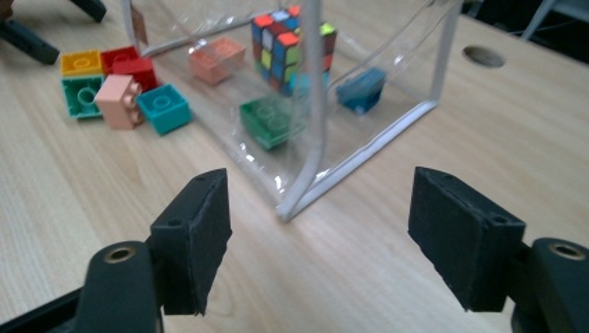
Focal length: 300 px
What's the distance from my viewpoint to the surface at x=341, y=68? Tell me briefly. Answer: I'd estimate 12.9 in.
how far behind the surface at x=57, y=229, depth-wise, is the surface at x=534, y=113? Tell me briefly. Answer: Estimated 4.3 in.
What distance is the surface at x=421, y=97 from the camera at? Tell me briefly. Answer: Roughly 12.0 in from the viewpoint.
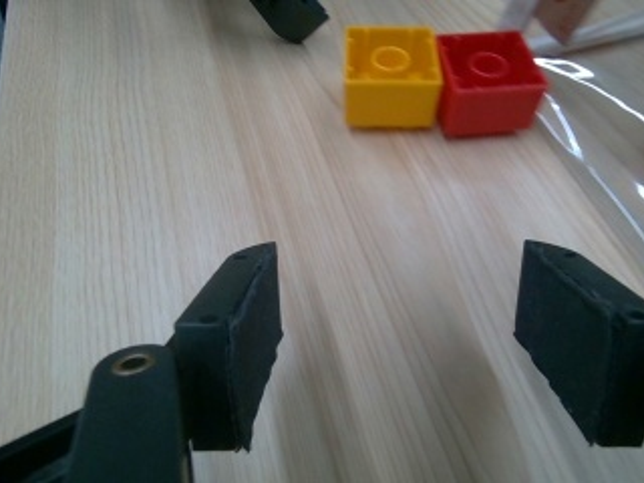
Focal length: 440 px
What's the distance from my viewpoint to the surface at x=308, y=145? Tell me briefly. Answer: I'd estimate 6.2 in.
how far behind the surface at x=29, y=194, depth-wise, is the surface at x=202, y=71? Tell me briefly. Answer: Estimated 1.1 in.
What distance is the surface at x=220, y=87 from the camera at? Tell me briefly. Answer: Roughly 7.0 in from the viewpoint.
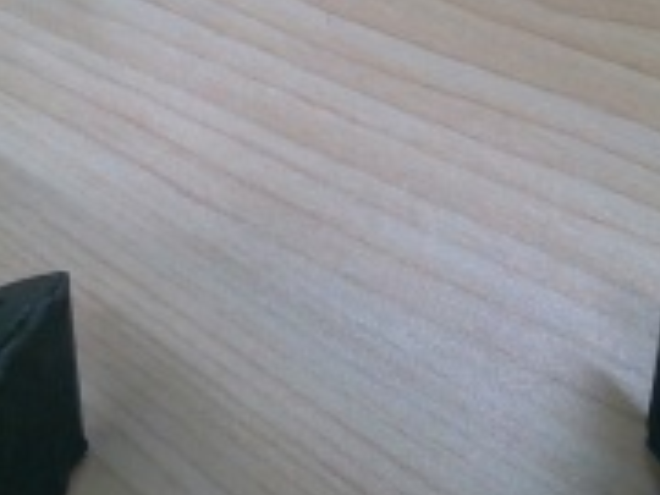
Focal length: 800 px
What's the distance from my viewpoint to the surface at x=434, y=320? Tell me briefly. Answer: I'd estimate 4.4 in.
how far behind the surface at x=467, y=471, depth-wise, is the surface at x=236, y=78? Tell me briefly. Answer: Estimated 1.3 in.
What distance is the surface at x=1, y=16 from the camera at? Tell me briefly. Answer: Roughly 5.5 in from the viewpoint.
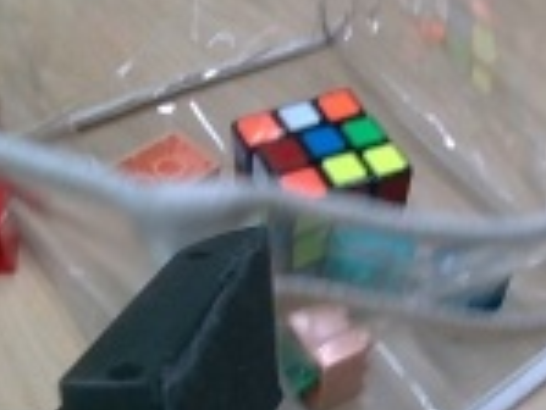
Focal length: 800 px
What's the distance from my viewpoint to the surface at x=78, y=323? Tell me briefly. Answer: I'd estimate 13.5 in.
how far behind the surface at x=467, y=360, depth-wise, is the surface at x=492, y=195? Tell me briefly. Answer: Estimated 2.6 in.
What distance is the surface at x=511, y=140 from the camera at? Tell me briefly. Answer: Roughly 16.6 in from the viewpoint.
